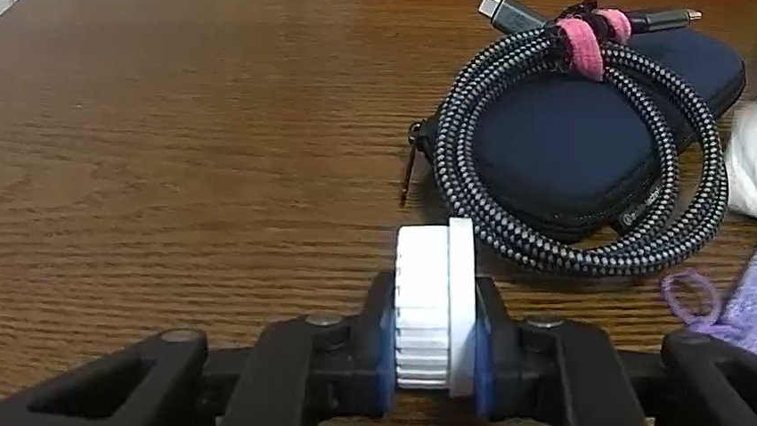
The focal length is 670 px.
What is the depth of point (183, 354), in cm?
8.5
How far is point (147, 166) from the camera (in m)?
0.217
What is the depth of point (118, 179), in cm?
21.1
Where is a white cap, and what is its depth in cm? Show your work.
Pixel: (431, 256)
Opposite edges: (434, 226), (434, 389)
Apparent size = 389 - 226 = 163 px
Real size ≈ 3.3 cm
Distance from the camera = focal length * real size / apparent size = 670 * 3.3 / 163 = 13.6 cm
